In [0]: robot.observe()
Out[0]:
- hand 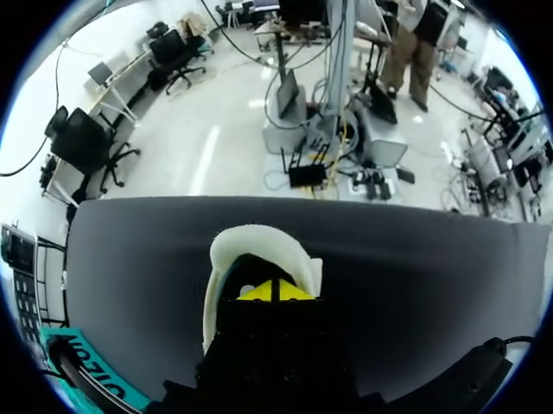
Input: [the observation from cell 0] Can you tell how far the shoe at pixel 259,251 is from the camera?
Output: 11.1 cm
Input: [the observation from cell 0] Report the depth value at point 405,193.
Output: 95.5 cm
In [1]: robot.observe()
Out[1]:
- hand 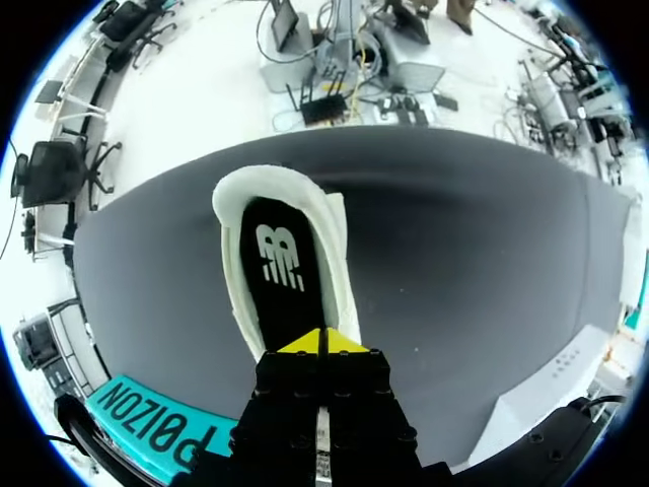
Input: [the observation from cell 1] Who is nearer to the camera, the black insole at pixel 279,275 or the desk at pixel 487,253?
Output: the black insole
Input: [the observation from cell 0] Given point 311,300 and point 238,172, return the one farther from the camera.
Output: point 238,172
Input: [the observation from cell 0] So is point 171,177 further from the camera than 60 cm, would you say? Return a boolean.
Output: true
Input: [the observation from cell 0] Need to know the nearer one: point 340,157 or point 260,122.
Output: point 340,157
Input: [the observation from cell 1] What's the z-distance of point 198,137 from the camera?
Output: 94.0 cm
